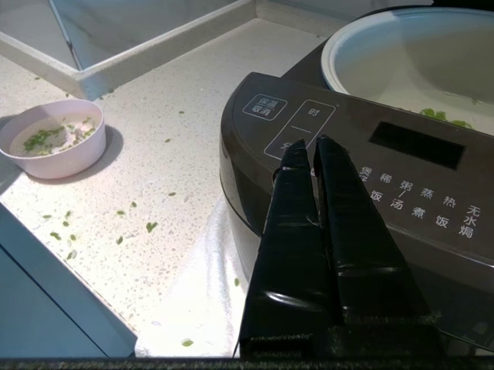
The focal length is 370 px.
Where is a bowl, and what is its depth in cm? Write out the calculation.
Pixel: (54, 165)
Edge pixels: (1, 152), (104, 129)
Span in pixels = sqrt((104 - 1)**2 + (152 - 129)**2) = 106 px
Real span ~ 11.9 cm
Distance from the camera = focal length * real span / span in pixels = 370 * 11.9 / 106 = 41.5 cm
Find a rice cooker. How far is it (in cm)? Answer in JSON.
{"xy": [482, 104], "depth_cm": 36.2}
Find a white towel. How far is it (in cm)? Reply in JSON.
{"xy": [201, 306], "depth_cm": 29.3}
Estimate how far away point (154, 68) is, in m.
0.57
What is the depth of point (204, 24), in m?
0.64
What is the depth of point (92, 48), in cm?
52.6
